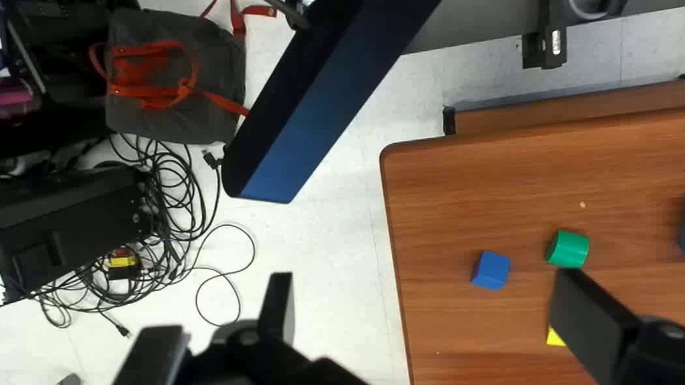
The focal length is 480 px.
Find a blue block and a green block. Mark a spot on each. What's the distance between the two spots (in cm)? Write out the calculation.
Blue block: pixel (490, 277), depth ≈ 50.8 cm
Green block: pixel (568, 249), depth ≈ 47.8 cm
Offset across the image ≈ 7.6 cm
Depth offset = 50.8 − 47.8 = 3.0 cm
Total distance = √(offset across the image² + depth offset²) = √(7.6² + 3.0²) = 8.2 cm
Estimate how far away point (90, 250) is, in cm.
139.3
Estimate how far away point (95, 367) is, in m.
1.928
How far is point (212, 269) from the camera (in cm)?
162.9
